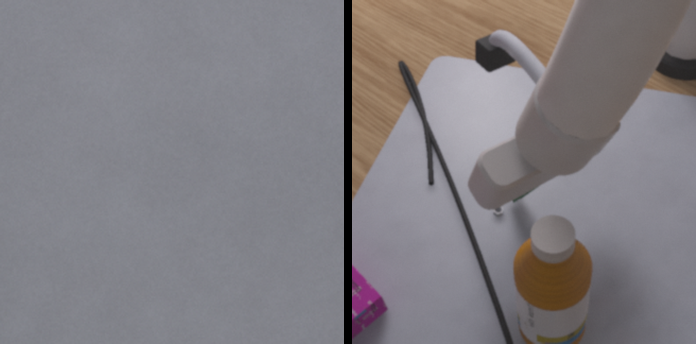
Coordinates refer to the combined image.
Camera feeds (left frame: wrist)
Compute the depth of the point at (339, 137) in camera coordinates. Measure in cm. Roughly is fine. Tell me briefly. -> Estimated at 13 centimeters.
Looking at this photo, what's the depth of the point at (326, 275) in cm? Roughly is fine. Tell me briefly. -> Around 13 centimeters.
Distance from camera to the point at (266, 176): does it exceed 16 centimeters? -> No.
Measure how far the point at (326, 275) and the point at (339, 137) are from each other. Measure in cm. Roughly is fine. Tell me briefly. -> Around 2 centimeters.
